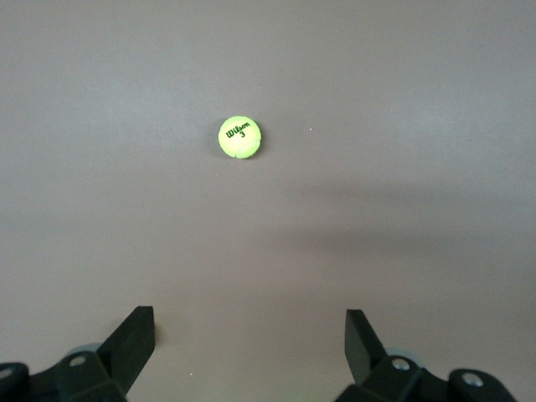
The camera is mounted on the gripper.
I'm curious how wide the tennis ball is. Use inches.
about 2.7 in
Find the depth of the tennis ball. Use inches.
about 20.1 in
